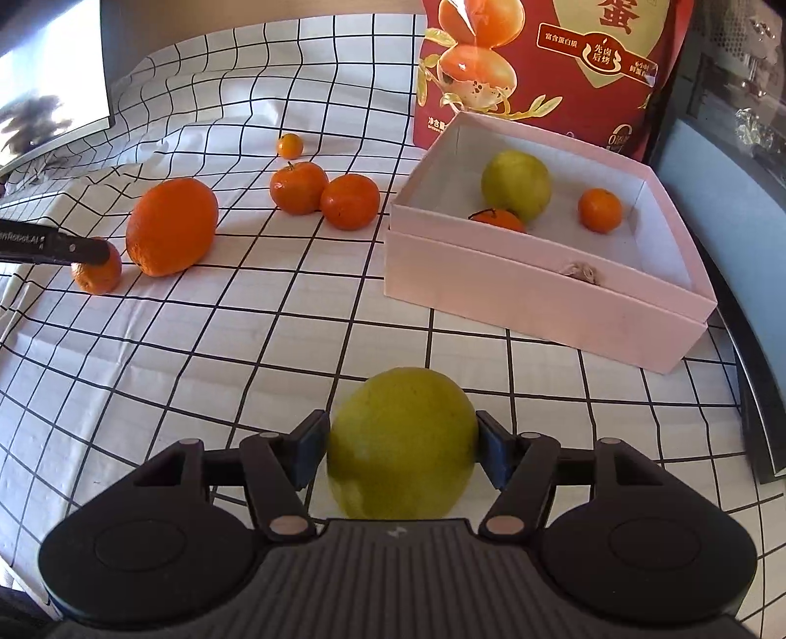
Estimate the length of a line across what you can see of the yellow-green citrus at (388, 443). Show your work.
Real span ≈ 4.8 cm
Edges: (328, 443), (477, 443)
Span in pixels = 477 − 328 = 149 px
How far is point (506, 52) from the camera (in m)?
0.249
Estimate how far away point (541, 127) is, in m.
0.286
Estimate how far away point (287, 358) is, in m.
0.201
